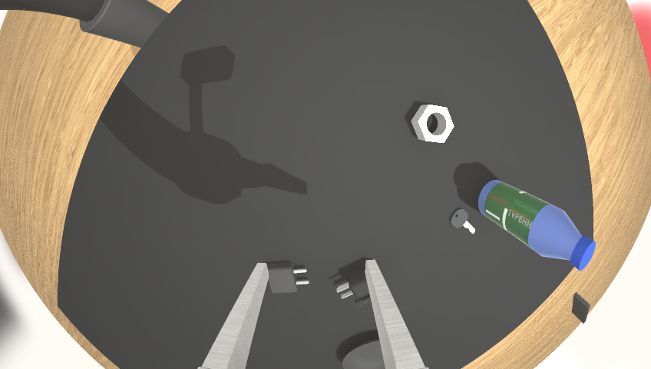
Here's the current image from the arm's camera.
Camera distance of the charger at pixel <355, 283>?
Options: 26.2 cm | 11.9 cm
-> 26.2 cm
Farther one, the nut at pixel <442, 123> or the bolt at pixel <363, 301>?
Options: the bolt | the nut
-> the bolt
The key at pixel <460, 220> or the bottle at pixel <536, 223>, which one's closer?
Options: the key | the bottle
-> the bottle
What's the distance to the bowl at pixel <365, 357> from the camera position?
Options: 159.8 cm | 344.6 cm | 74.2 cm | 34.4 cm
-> 34.4 cm
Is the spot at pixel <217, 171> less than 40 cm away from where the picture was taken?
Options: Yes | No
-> Yes
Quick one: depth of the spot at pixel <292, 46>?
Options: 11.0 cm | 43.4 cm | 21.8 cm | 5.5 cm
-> 21.8 cm
